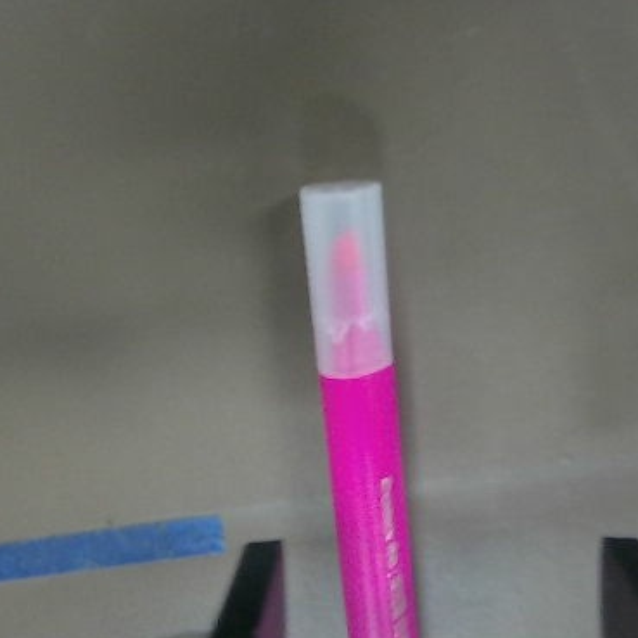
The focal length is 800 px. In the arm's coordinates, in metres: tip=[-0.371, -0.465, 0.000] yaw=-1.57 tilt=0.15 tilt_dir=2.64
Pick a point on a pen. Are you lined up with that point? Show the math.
Pen: at (370, 529)
Spot straight below the gripper: (440, 528)
Offset right in the image ≈ -0.015 m
Offset up in the image ≈ 0.005 m
Image right, in the arm's axes = (cos(yaw), sin(yaw)) = (cos(-1.57), sin(-1.57)) = (0.001, -1.000)
Image up, in the arm's axes = (-sin(yaw), cos(yaw)) = (1.000, 0.001)
Move = offset right · image right + offset up · image up = -0.015 · (0.001, -1.000) + 0.005 · (1.000, 0.001) = (0.005, 0.015) m
Target = tip + move = (-0.371, -0.465) + (0.005, 0.015) = (-0.366, -0.450) m
Distance to move = √(0.005² + 0.015²) = 0.016 m
Lined up (within 0.02 m)? 0.016 < 0.02, so yes
